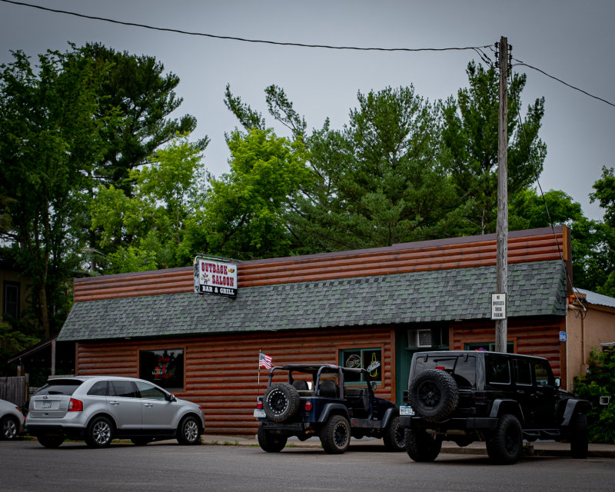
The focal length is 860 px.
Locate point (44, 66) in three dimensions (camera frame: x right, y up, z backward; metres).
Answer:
(-11.79, 8.06, -38.69)

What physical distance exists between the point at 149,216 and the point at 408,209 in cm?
1659

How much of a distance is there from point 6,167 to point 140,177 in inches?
501

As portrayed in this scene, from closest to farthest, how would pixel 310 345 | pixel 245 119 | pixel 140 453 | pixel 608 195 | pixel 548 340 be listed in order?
pixel 140 453, pixel 548 340, pixel 310 345, pixel 608 195, pixel 245 119

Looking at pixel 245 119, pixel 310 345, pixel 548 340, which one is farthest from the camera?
pixel 245 119

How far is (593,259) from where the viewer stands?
45.7m

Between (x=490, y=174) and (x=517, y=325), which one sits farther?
(x=490, y=174)

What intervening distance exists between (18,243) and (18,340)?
18.5 feet

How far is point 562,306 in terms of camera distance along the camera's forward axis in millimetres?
19938

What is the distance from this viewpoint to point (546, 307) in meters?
19.8

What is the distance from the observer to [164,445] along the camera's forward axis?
2077 cm

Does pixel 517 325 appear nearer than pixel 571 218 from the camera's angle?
Yes

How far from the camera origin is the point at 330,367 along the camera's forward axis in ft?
58.6

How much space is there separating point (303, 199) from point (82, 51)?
12.8 meters

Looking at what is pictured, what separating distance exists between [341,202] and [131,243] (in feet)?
54.5

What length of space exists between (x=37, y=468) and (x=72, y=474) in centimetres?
130

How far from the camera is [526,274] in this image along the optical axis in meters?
20.8

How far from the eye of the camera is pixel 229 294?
25.5 meters

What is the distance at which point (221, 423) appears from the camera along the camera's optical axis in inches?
1006

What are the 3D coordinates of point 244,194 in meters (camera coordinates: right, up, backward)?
(-3.21, 2.66, -44.16)

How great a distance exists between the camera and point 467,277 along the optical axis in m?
21.7

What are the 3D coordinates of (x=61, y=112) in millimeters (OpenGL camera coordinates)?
(-11182, 6054, -39094)

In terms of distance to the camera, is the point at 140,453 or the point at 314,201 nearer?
the point at 140,453
